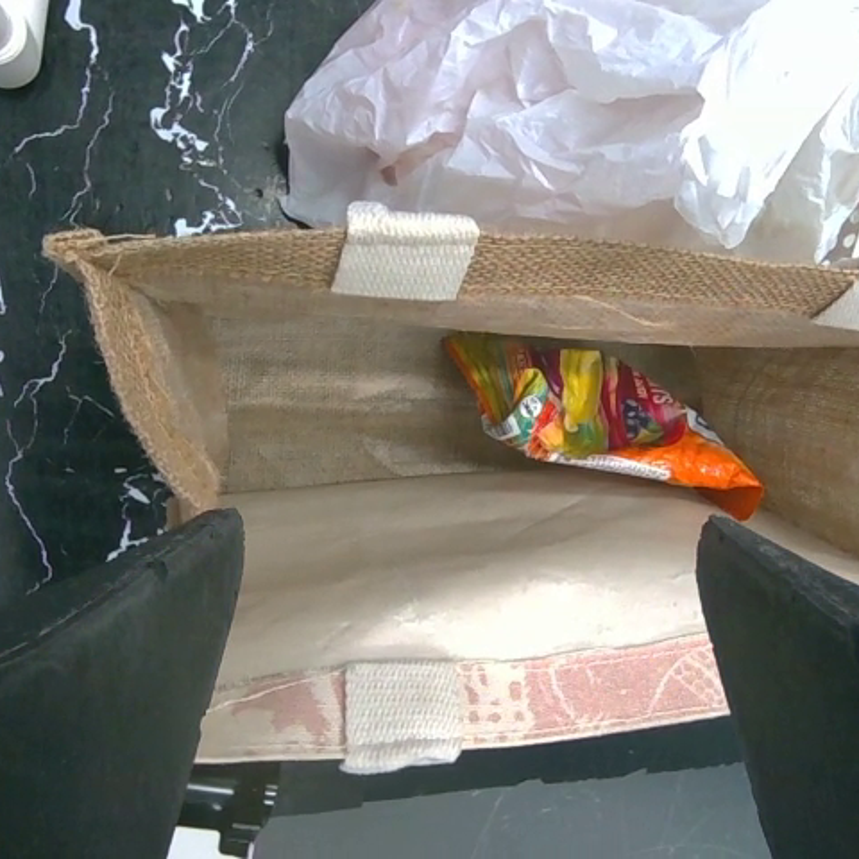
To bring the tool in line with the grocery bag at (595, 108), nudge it right.
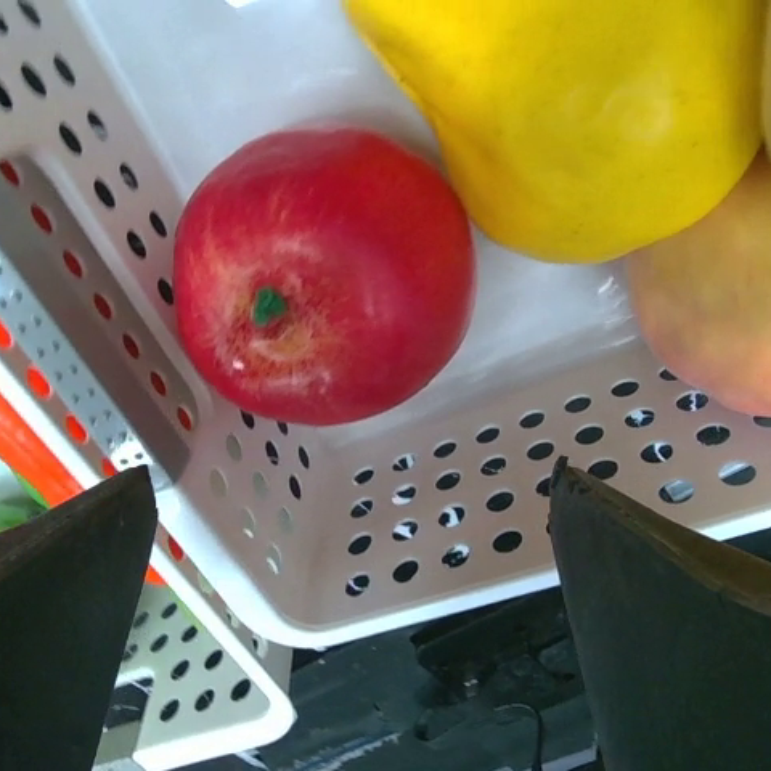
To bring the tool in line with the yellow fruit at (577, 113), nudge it right.
